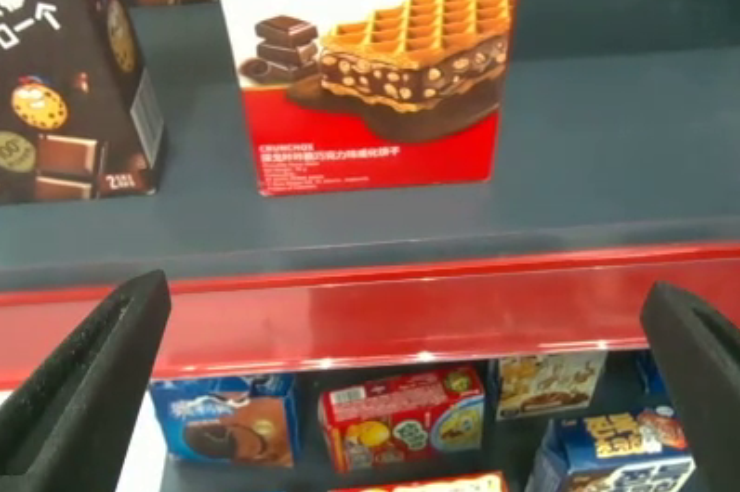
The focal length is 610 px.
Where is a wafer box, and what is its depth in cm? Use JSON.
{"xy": [370, 65], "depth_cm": 22.2}
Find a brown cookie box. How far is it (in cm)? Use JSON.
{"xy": [28, 123], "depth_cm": 22.3}
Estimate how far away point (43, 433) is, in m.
0.087
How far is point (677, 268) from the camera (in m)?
0.226
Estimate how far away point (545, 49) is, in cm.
32.5
